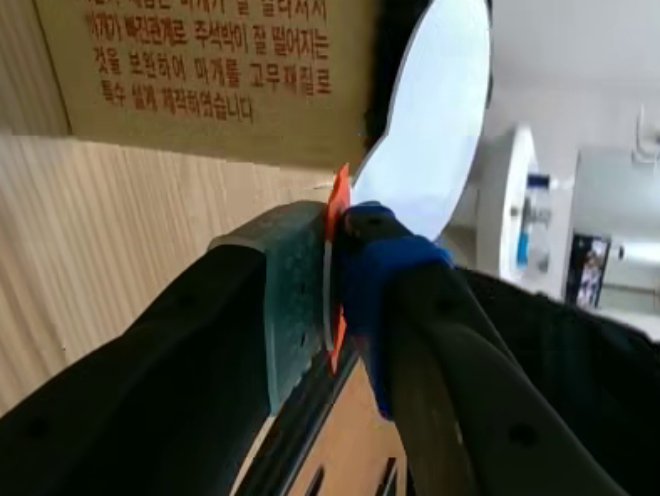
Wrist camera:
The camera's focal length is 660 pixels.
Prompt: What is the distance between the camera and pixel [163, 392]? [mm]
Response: 75 mm.

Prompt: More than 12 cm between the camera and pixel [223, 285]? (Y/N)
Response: N

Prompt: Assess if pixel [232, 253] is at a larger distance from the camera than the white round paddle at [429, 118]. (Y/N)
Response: N

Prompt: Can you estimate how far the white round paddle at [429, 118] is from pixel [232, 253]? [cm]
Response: 8.1 cm or so.

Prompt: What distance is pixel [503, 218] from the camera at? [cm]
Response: Pixel [503, 218] sits about 207.5 cm away.

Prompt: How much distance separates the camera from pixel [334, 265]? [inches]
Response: The depth is 4.4 in.

